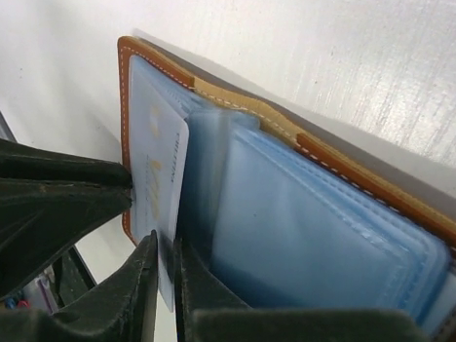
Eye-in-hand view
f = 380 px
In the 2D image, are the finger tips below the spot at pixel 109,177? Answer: Yes.
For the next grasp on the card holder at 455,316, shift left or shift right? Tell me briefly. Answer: From the hand's current position, the card holder at 455,316 is to the right.
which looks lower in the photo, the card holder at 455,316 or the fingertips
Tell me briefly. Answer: In the photo, the card holder at 455,316 appears lower than the fingertips.
